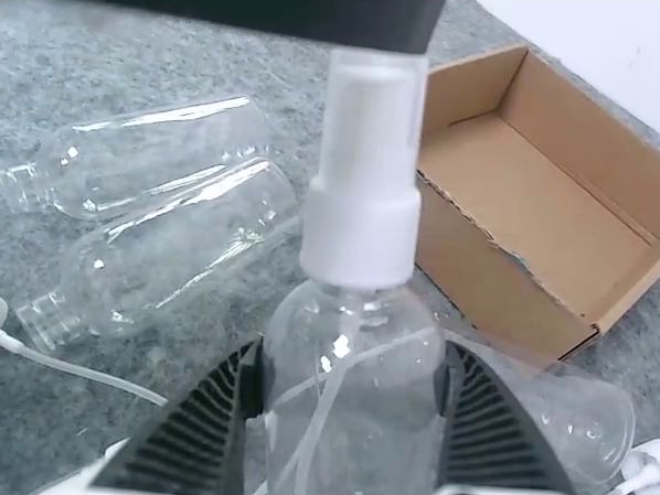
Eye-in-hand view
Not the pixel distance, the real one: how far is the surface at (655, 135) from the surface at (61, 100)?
Close to 0.448 meters.
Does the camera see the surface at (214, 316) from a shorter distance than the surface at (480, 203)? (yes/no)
Yes.
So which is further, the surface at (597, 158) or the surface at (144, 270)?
It's the surface at (597, 158).
